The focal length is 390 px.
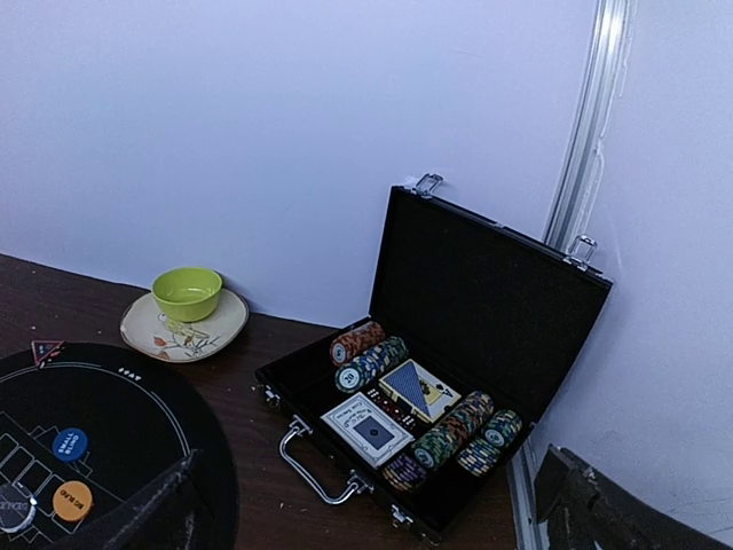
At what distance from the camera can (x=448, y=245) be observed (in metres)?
0.478

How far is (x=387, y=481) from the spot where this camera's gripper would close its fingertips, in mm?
296

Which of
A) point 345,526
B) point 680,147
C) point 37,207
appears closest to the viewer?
point 680,147

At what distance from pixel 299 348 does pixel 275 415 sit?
100 millimetres

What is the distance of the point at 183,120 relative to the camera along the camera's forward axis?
1.605 ft

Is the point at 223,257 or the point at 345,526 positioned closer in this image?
the point at 345,526

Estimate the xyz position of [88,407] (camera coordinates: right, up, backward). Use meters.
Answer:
(-0.358, -0.170, -0.380)

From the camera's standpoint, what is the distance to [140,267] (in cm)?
61.3

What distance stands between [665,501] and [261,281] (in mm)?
592

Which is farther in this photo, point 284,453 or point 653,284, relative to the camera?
point 284,453

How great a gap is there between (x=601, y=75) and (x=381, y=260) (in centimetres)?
39.3

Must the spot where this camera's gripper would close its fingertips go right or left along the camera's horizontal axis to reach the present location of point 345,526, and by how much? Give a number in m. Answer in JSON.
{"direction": "left", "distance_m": 0.028}

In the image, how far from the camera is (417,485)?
0.351 meters

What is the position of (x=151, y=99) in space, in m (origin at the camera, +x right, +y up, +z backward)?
(-0.327, 0.257, -0.474)

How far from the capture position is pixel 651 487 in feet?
0.755

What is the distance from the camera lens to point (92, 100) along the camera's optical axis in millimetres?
474

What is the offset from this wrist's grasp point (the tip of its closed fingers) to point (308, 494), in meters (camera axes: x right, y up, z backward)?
(-0.068, -0.176, -0.264)

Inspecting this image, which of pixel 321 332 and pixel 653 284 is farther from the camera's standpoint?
pixel 321 332

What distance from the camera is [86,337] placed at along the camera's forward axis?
488 millimetres

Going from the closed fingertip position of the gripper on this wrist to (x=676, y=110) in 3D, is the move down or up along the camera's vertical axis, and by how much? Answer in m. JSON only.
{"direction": "up", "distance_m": 0.206}

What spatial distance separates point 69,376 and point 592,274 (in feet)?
2.182

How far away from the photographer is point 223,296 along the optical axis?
600mm

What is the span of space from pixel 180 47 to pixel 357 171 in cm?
31.7

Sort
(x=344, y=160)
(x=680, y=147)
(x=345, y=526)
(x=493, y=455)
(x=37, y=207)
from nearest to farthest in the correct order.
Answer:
1. (x=680, y=147)
2. (x=345, y=526)
3. (x=493, y=455)
4. (x=344, y=160)
5. (x=37, y=207)

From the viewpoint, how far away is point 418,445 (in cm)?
38.8

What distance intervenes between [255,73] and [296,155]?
127 mm

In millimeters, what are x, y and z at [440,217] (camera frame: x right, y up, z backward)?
(84, 68, -474)
